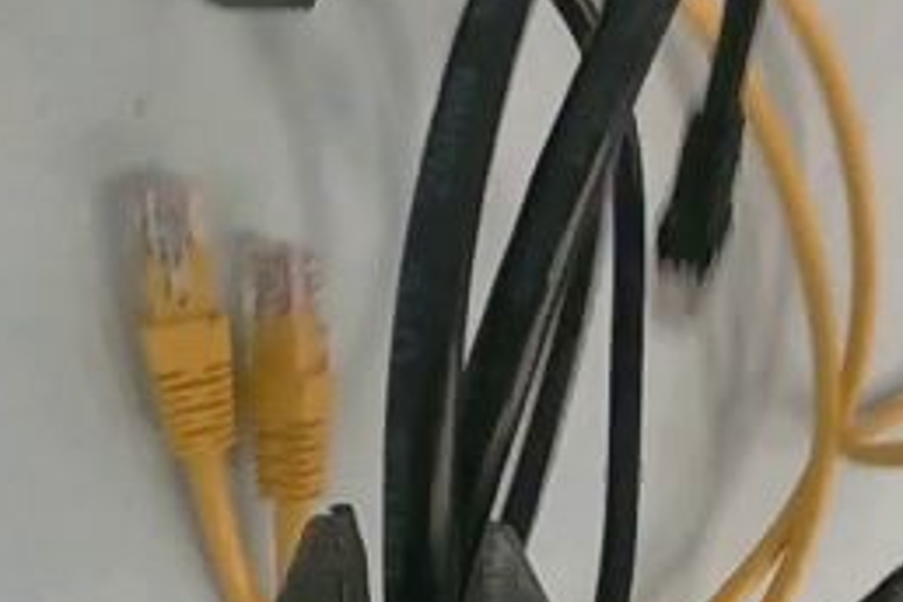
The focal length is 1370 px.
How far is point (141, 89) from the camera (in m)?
0.209
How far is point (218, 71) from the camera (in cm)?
21.7
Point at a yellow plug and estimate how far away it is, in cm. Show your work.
Location: (183, 309)
Opposite edges: (168, 179), (214, 575)
Size in pixels = √((214 - 168)² + (575 - 179)²) = 399 px
Real size ≈ 6.8 cm
Depth = focal length × real size / size in pixels = 1370 × 6.8 / 399 = 23.3 cm
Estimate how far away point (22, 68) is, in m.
0.196
